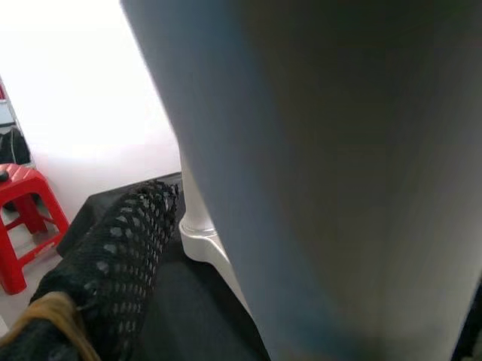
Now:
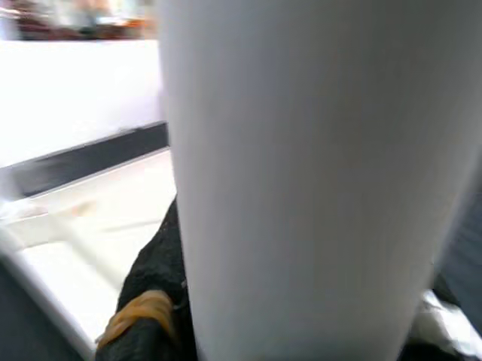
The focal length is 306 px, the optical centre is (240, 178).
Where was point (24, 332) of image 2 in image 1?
out of view
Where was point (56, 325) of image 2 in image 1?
out of view
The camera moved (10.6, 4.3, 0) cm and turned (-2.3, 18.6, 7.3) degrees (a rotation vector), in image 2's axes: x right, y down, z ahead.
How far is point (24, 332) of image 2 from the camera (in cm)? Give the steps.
Match in image 1: out of view, so can't triangulate
Depth by eye ≈ 19.2 cm
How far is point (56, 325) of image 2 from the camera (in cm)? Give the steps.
Match in image 1: out of view, so can't triangulate
Depth by eye ≈ 19.5 cm
